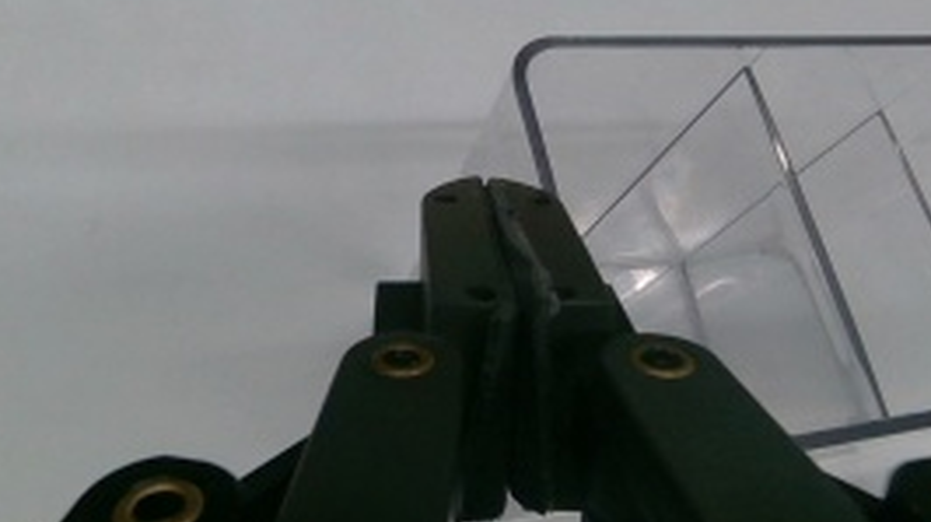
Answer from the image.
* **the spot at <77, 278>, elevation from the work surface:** 0.0 cm
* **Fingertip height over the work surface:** 8.2 cm
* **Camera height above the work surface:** 18.4 cm
